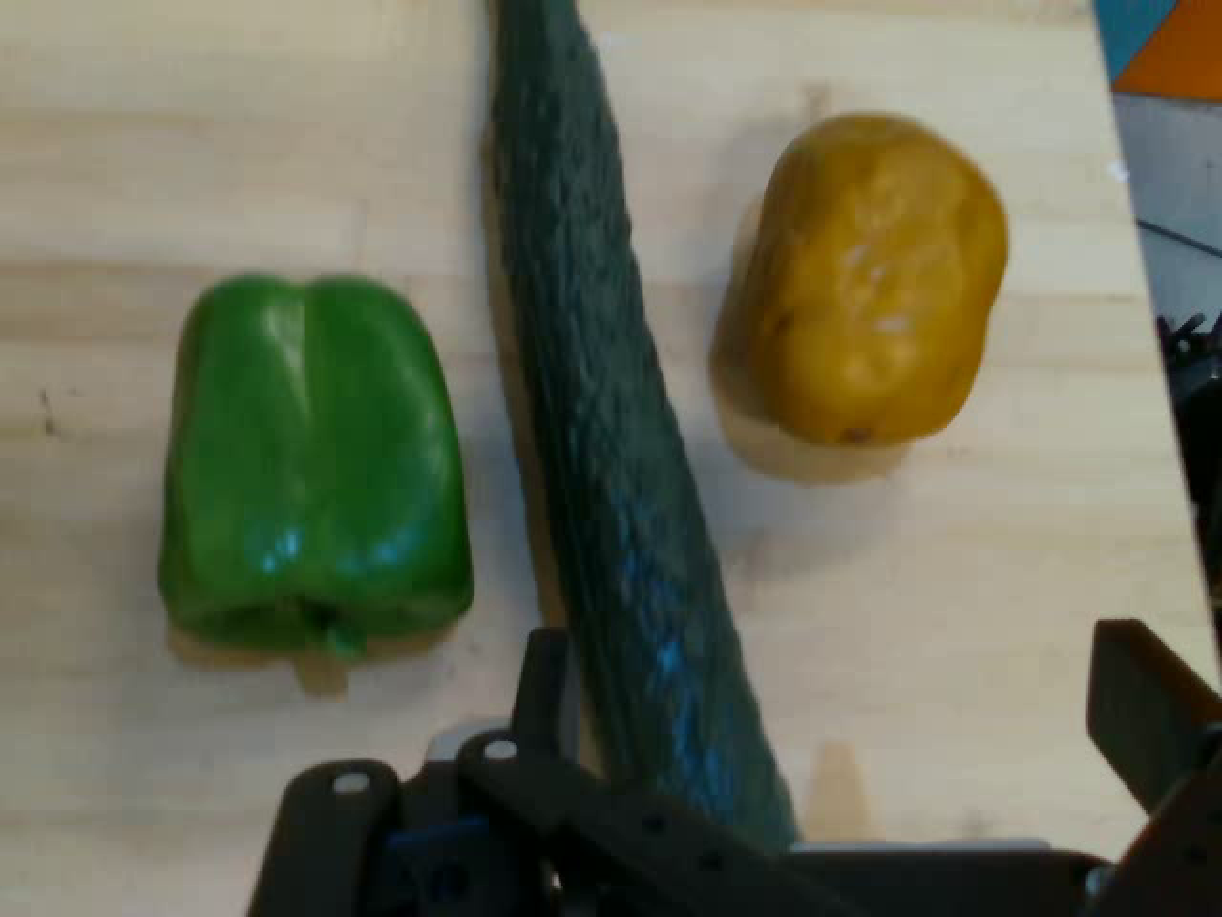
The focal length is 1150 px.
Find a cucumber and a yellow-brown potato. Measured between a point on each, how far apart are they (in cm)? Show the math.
Cucumber: at (623, 476), depth ≈ 26.3 cm
Yellow-brown potato: at (867, 276), depth ≈ 27.2 cm
Gap across the image ≈ 7.4 cm
Depth gap = 27.2 − 26.3 = 0.9 cm
Total distance = √(gap across the image² + depth gap²) = √(7.4² + 0.9²) = 7.5 cm
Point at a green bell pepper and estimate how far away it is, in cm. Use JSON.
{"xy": [316, 469], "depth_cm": 23.6}
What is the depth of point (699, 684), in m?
0.25
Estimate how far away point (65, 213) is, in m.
0.32
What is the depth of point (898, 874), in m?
0.11
